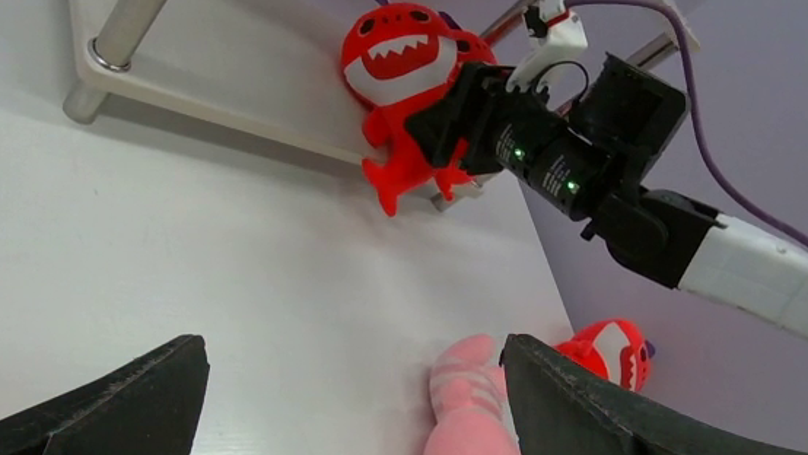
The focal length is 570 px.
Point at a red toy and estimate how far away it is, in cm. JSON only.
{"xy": [400, 59], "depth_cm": 55.9}
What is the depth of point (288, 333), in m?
0.492
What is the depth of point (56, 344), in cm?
35.7
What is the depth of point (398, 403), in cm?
54.7
